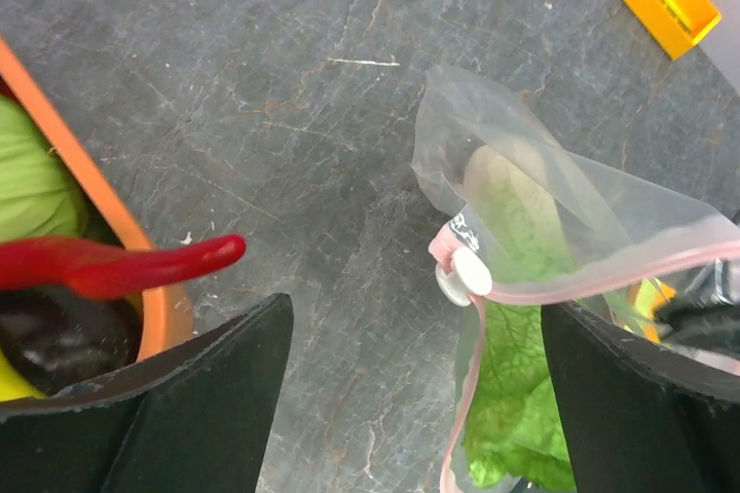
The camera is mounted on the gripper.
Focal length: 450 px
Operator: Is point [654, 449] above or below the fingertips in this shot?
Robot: Below.
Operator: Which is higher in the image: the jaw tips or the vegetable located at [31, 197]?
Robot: The vegetable located at [31, 197].
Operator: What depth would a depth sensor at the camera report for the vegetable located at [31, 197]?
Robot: 18.8 centimeters.
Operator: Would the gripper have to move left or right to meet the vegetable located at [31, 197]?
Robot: Left.
